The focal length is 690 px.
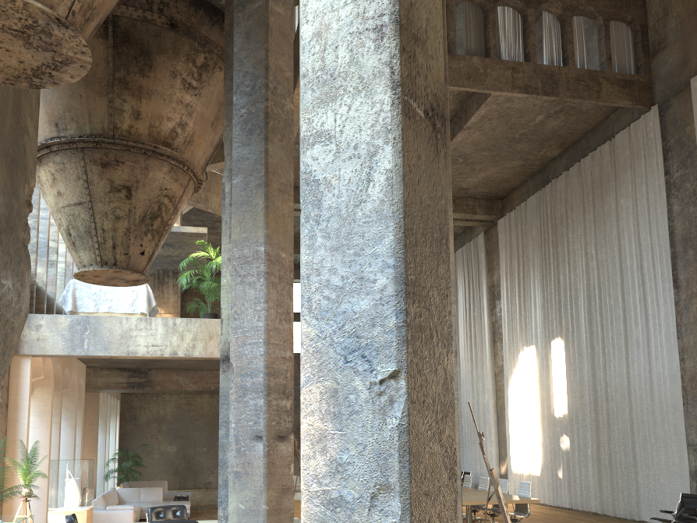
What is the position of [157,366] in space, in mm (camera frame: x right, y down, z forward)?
(-5139, 2816, 18106)

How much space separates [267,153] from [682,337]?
11594mm

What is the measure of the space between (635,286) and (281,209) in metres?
12.2

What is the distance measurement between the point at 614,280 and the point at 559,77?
4626 mm

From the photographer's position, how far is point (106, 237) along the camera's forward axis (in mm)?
7434

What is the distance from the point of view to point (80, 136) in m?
7.22

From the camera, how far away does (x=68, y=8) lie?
3.30 meters

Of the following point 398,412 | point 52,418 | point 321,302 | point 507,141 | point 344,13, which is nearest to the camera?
point 398,412

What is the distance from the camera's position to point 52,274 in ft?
48.7

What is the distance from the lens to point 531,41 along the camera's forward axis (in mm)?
14935

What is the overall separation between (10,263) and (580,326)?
14385 mm

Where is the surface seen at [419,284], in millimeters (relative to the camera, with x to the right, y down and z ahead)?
(186, 63, 1802)

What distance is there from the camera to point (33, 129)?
618 centimetres

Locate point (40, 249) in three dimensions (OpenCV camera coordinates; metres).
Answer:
(-6.28, -0.23, 14.00)

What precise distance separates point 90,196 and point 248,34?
123 inches

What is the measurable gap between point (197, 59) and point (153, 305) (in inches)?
252

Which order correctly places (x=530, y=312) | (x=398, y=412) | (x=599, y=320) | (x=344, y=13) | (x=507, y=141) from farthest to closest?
(x=530, y=312)
(x=507, y=141)
(x=599, y=320)
(x=344, y=13)
(x=398, y=412)

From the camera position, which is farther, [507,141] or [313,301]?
[507,141]

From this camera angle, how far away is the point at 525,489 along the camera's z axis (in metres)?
12.4

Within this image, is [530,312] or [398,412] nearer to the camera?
[398,412]

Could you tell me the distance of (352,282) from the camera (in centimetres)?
179

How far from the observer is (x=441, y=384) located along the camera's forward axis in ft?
6.01

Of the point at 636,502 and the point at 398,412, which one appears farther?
the point at 636,502
